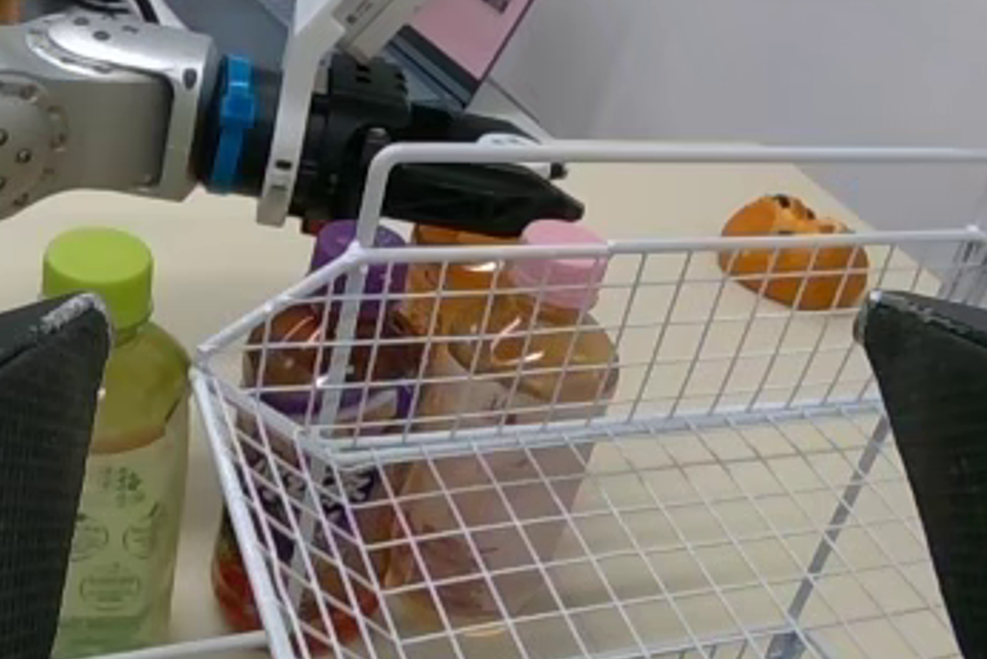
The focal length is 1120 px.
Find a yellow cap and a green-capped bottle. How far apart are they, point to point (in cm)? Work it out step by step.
Yellow cap: at (106, 263), depth ≈ 30.7 cm
Green-capped bottle: at (126, 534), depth ≈ 32.9 cm
Gap in the image plane ≈ 8.1 cm
Depth gap = 32.9 - 30.7 = 2.2 cm
Distance = sqrt(gap in the image plane^2 + depth gap^2) = sqrt(8.1^2 + 2.2^2) = 8.4 cm
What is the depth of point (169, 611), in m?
0.397
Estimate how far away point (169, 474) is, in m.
0.330
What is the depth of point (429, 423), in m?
0.361
